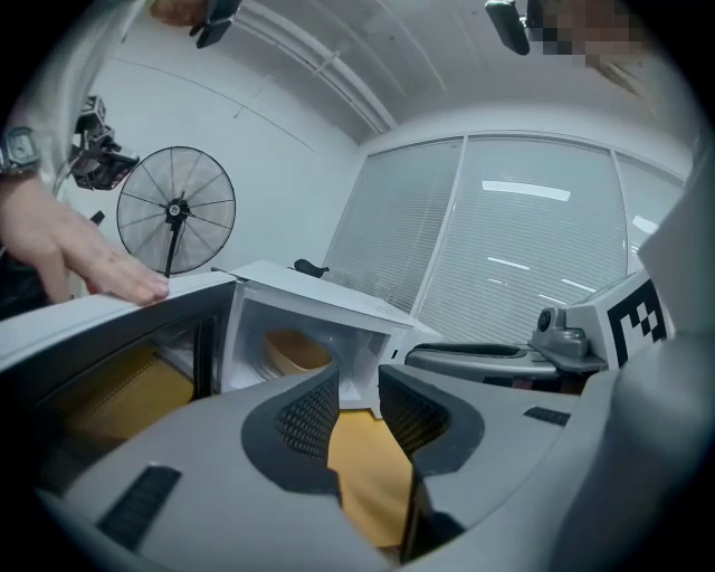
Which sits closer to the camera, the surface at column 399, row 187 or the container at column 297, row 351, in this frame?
the container at column 297, row 351

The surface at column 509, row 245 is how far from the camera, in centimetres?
70.1cm

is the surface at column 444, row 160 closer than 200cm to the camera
yes

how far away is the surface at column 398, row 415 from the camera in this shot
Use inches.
3.3in

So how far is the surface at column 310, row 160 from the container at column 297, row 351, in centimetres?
185.3cm

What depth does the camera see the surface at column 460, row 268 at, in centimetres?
86.7cm

